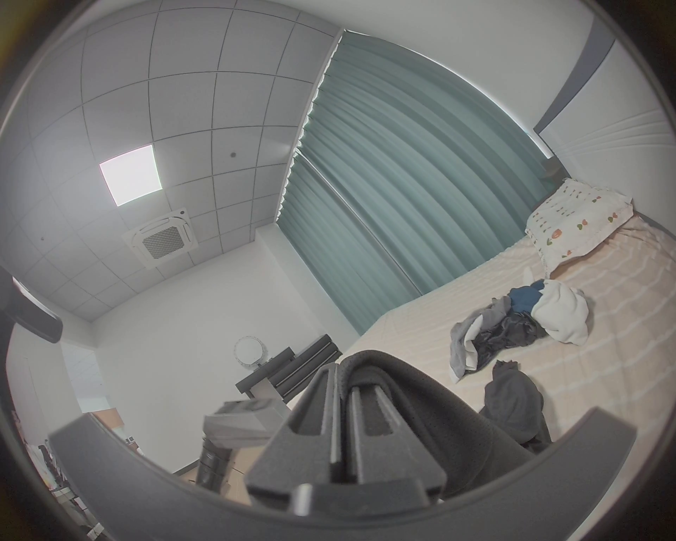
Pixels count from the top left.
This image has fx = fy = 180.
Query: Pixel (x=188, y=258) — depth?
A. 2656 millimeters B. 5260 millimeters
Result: A.
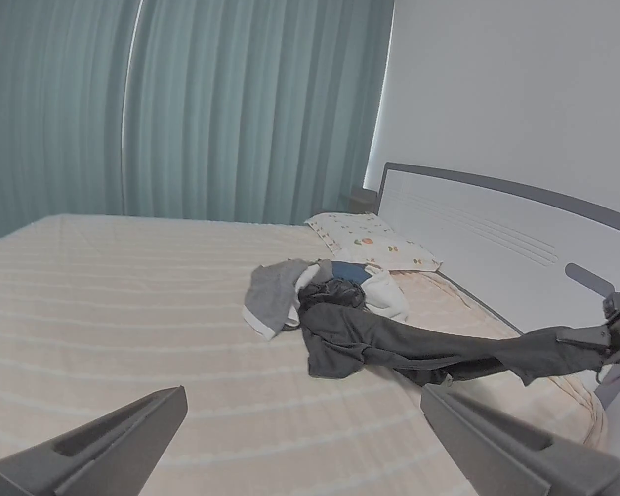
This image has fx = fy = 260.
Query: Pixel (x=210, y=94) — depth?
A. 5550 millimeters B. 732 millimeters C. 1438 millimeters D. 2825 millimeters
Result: C.
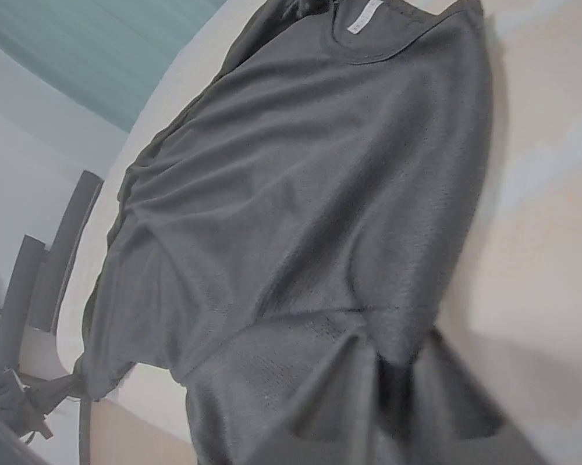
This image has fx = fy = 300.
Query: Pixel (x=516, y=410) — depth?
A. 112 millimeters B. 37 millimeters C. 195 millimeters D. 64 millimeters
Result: D.
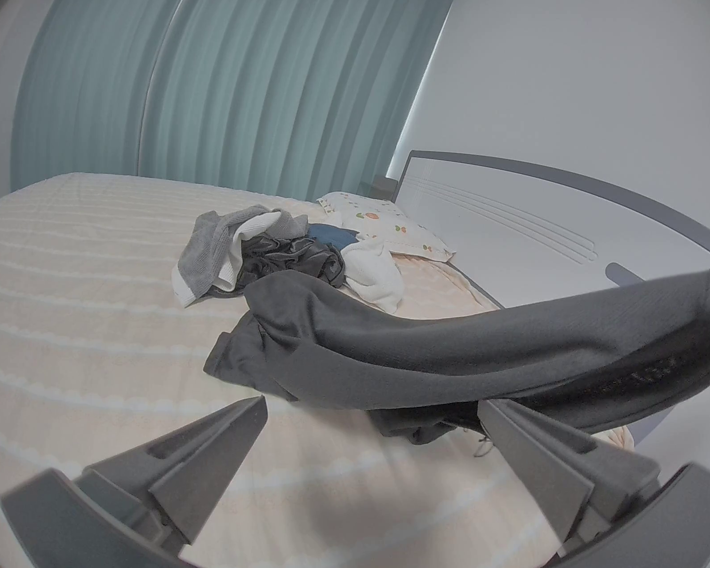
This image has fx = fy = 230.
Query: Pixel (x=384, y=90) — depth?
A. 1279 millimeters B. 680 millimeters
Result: A.
